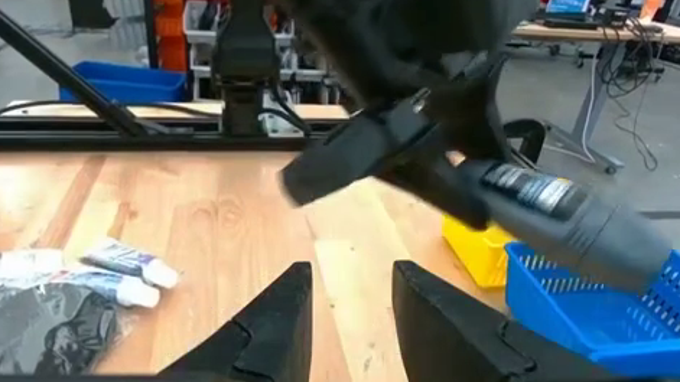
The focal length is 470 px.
Input: closest to cam between the point at (578,293) and the point at (618,188)?
A. the point at (578,293) B. the point at (618,188)
Output: A
Input: Could you work out the distance between the point at (644,163) and the point at (618,188)?
A. 0.28 m B. 0.15 m C. 0.08 m D. 0.50 m
Output: D
Input: How far into the scene is the point at (503,277), counting from the camera?
A. 0.43 m B. 0.94 m C. 4.55 m D. 2.07 m
Output: A
Input: I'd like the distance from the camera to the point at (7,169).
A. 0.28 m B. 0.52 m
Output: B
Input: Of the point at (201,61) and the point at (585,15), which lies nearer to the camera?
A. the point at (201,61) B. the point at (585,15)
Output: A
Input: camera to the point at (644,163) distance pls
A. 3.00 m B. 1.45 m
Output: A
Input: Between the point at (585,15) and the point at (503,277), how far is it?
A. 2.59 m B. 1.31 m
Output: A
